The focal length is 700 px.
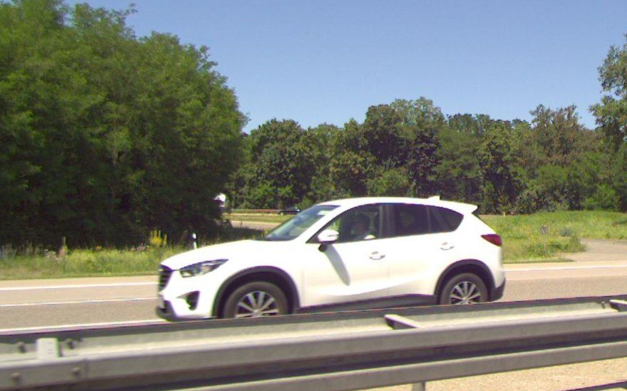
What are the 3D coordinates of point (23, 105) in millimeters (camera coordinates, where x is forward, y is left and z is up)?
(37745, 13667, 4210)

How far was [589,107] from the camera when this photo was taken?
5168 cm

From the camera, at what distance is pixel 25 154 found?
44843 mm

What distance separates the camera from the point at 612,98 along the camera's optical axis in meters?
50.9

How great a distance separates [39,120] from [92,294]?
95.8 feet

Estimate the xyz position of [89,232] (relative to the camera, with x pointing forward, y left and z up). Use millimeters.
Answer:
(43136, 12255, -2026)

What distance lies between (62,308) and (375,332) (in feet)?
29.0

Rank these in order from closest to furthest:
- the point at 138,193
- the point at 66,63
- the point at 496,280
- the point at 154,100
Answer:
the point at 496,280 < the point at 66,63 < the point at 154,100 < the point at 138,193

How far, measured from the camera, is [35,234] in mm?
41047

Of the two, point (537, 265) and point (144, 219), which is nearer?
point (537, 265)

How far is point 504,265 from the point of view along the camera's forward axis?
9.15 meters

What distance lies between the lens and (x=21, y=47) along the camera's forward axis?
3909 cm

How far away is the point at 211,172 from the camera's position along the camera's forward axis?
58030 mm

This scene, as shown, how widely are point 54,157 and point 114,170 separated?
5013 mm

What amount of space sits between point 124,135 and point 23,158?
17.5 ft

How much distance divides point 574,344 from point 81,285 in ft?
43.7

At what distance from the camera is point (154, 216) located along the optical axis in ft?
164

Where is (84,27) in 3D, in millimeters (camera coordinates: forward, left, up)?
(43871, 12710, 9328)

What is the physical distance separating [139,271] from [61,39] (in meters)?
26.0

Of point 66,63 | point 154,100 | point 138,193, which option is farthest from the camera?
point 138,193

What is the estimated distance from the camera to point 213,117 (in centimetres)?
5062

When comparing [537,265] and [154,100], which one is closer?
[537,265]

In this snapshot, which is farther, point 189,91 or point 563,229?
point 189,91
